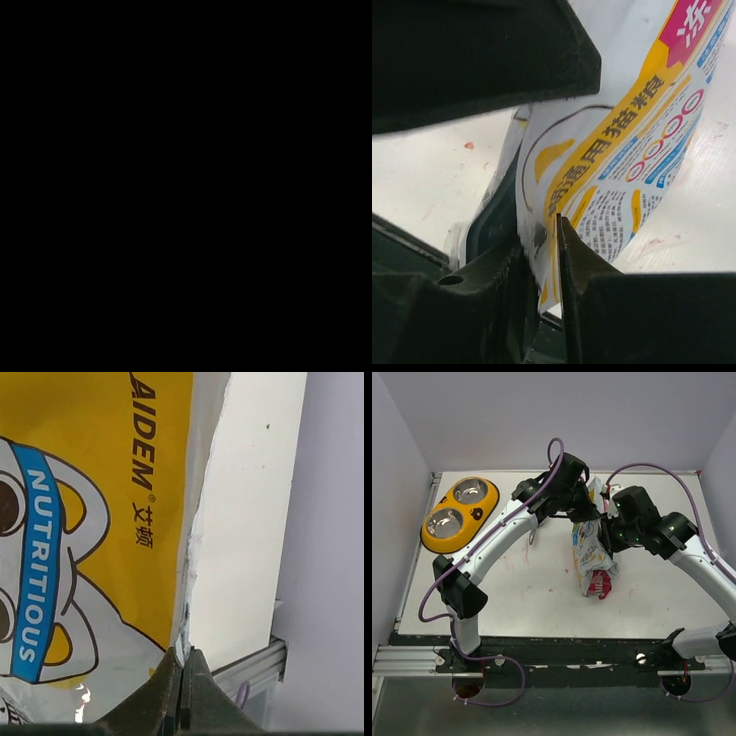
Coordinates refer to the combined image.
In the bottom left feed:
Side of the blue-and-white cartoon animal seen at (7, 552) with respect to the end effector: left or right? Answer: Confirmed: left.
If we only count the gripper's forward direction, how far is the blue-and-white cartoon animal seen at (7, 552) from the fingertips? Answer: 0.046 m more.
